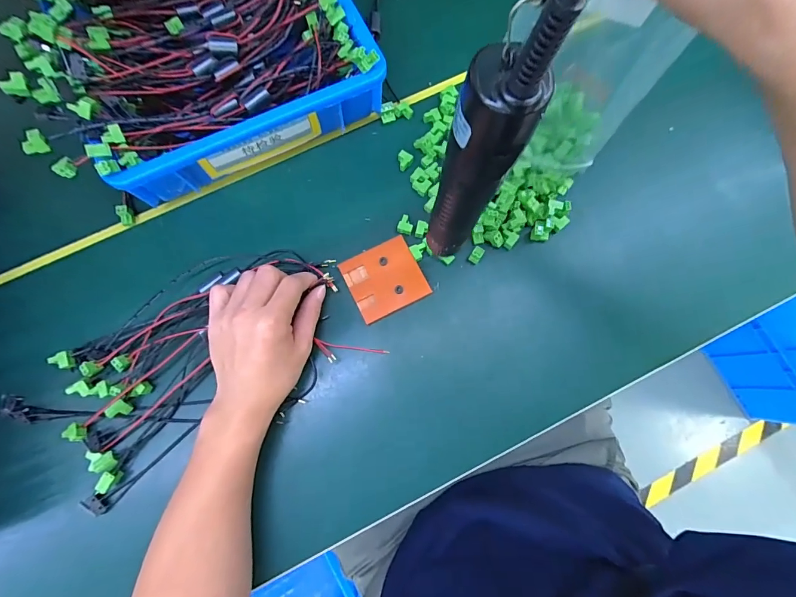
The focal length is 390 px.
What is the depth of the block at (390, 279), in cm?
41.2
